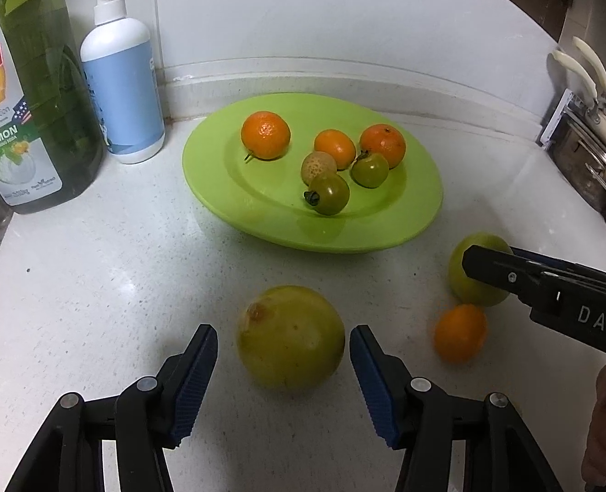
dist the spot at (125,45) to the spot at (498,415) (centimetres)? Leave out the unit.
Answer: 28.1
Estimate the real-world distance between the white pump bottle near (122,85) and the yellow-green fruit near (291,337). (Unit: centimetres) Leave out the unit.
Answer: 21.6
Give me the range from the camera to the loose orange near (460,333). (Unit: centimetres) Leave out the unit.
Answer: 13.2
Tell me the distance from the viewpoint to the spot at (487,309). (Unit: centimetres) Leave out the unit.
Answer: 17.2
